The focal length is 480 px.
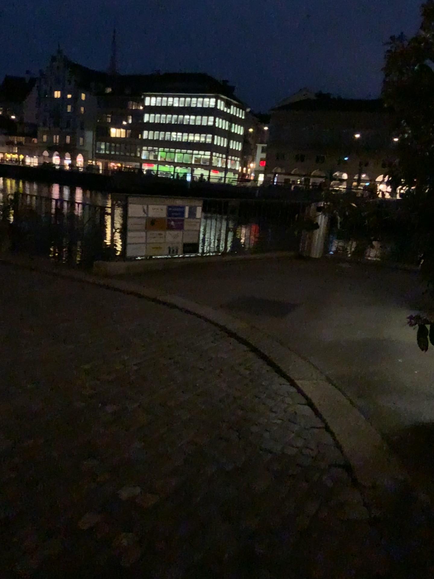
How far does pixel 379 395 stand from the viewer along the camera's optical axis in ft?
11.3

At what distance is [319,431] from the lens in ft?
9.38

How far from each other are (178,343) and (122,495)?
7.60ft

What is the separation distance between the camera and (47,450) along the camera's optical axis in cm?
237

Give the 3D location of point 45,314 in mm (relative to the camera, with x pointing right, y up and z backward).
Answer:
(-1741, -318, -4887)

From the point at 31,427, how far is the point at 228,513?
1188 mm

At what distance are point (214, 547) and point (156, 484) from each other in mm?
464

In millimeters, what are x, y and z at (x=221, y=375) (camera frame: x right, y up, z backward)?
(41, -702, -3652)

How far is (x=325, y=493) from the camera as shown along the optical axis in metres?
2.25

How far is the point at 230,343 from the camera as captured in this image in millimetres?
4484

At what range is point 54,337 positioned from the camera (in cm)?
417

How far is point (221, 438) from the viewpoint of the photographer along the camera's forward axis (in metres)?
2.68

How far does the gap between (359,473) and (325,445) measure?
0.94ft

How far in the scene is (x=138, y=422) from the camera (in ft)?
9.09

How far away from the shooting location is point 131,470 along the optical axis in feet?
7.46

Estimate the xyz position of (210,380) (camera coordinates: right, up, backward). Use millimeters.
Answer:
(-44, -714, -3543)

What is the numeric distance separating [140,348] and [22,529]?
2320mm
